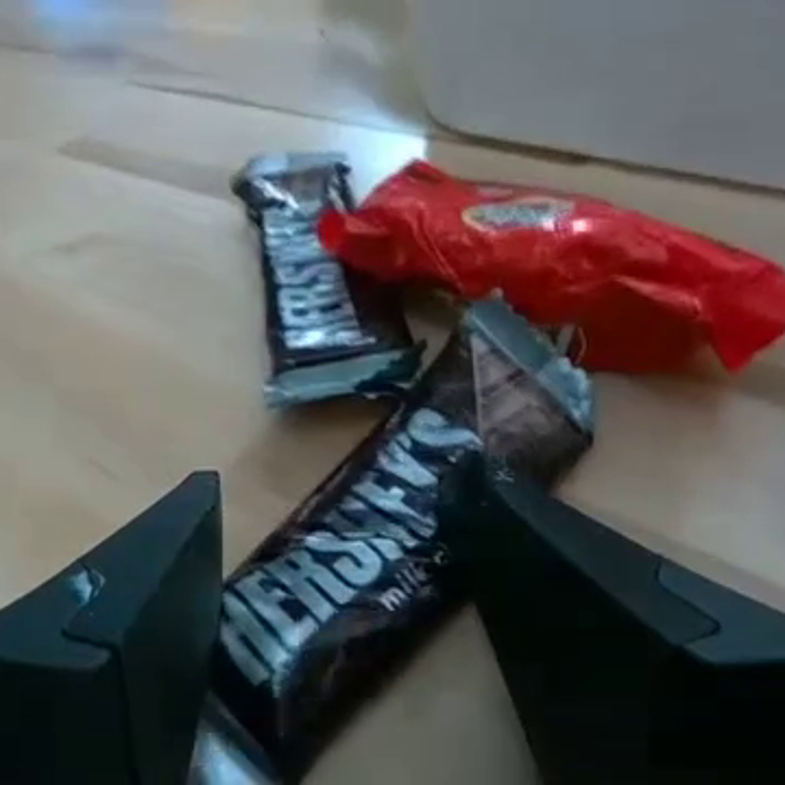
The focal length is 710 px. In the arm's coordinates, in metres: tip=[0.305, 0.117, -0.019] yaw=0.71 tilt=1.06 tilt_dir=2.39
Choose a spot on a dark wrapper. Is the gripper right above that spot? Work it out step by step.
Dark wrapper: pixel (339, 596)
Where the gripper would land: (362, 507)
Offset right in the picture: about -0.003 m
Offset up in the picture: about -0.016 m
Picture right, in the arm's axes = (cos(yaw), sin(yaw)) = (cos(0.71), sin(0.71)) = (0.758, 0.652)
Picture up, in the arm's axes = (-sin(yaw), cos(yaw)) = (-0.652, 0.758)
Move = offset right * picture right + offset up * picture up = -0.003 * (0.758, 0.652) + (-0.016) * (-0.652, 0.758) = (0.008, -0.014) m
Goal = tip + move = (0.305, 0.117) + (0.008, -0.014) = (0.313, 0.103) m
Distance to move = sqrt(0.008^2 + (-0.014)^2) = 0.016 m
Lined up (within 0.02 m)? 0.016 < 0.02, so yes
